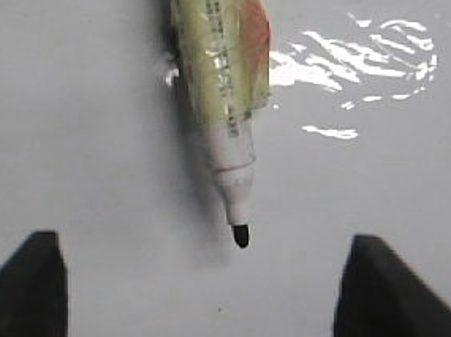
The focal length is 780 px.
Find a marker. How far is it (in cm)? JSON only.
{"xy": [217, 10], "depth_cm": 21.3}
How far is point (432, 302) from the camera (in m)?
0.09
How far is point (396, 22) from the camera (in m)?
0.25
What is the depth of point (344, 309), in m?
0.11
